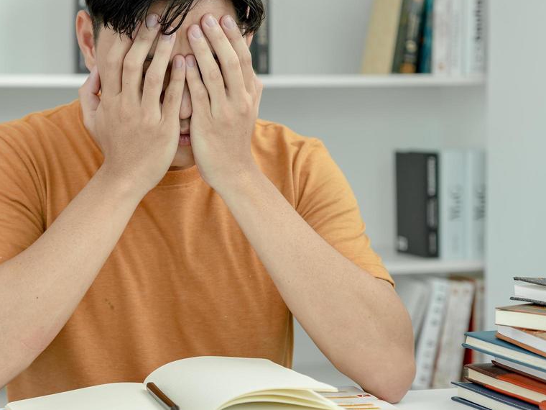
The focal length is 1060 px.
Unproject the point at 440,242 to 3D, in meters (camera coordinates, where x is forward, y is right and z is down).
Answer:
(2.37, 0.37, 0.08)

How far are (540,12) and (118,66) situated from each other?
1102 millimetres

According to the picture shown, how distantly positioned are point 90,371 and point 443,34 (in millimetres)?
1281

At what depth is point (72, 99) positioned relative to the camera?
2.36 metres

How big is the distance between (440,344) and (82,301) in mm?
1169

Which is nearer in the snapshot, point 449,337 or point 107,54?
point 107,54

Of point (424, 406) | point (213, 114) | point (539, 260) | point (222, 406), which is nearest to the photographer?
point (222, 406)

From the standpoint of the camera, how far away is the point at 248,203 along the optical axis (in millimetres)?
1254

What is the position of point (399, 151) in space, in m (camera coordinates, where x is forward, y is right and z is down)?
(2.49, 0.30, -0.13)

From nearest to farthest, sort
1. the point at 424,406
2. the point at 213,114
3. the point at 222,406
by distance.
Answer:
the point at 222,406 < the point at 424,406 < the point at 213,114

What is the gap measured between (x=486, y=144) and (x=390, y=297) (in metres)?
1.18

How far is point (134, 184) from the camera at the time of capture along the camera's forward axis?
1.25 metres

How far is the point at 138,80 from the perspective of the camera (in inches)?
49.2

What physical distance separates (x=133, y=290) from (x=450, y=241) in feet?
3.81

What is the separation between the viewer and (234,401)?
0.88 metres

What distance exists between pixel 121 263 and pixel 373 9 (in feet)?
4.12

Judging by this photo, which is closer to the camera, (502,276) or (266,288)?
(266,288)

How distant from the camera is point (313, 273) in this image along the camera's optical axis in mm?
1222

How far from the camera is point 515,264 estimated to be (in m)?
2.22

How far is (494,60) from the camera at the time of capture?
89.4 inches

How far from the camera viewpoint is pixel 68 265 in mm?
1172

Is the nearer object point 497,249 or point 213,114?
point 213,114

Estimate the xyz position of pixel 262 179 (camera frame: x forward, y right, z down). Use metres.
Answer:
(1.28, -0.01, -0.03)
